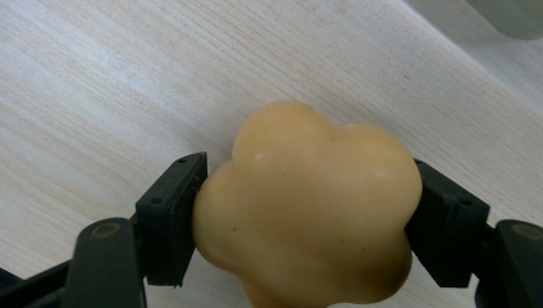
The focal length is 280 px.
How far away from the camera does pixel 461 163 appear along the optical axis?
0.12 meters

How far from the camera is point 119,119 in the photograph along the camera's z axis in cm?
11.6

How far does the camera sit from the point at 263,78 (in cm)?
11.0

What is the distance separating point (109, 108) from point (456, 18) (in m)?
0.14

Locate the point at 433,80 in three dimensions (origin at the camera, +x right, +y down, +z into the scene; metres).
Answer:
(0.063, -0.029, 0.108)

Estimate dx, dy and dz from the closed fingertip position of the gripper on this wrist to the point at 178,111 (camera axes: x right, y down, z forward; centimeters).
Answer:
(-4.7, -2.4, 0.2)

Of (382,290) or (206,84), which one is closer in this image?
(382,290)

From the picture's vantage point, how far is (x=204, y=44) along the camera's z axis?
107mm

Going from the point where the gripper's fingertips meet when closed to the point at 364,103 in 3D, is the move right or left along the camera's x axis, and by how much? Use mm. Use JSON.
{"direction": "right", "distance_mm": 28}

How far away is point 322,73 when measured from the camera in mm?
109

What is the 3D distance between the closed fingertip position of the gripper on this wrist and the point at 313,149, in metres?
0.05

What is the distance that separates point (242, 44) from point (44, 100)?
0.283ft

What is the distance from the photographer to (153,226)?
0.223 feet

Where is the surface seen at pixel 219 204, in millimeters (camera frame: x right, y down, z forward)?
(-13, 13, 73)

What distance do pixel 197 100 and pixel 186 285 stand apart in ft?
0.29

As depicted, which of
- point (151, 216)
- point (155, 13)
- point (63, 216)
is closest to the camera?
point (151, 216)

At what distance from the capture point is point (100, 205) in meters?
0.13

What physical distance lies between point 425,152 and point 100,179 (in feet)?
0.46

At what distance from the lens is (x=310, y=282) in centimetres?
7.4

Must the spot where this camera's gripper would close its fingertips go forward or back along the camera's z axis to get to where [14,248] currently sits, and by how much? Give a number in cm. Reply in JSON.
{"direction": "forward", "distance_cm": 2.1}

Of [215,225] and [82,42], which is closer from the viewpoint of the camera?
[215,225]

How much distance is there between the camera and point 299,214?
69mm

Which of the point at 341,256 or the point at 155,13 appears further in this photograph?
the point at 155,13

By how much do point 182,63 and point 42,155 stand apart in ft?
0.25

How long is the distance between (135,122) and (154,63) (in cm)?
2.6

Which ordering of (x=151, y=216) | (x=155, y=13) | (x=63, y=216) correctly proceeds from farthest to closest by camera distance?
(x=63, y=216) > (x=155, y=13) > (x=151, y=216)

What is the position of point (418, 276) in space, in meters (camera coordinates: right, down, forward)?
(0.069, 0.058, 0.130)
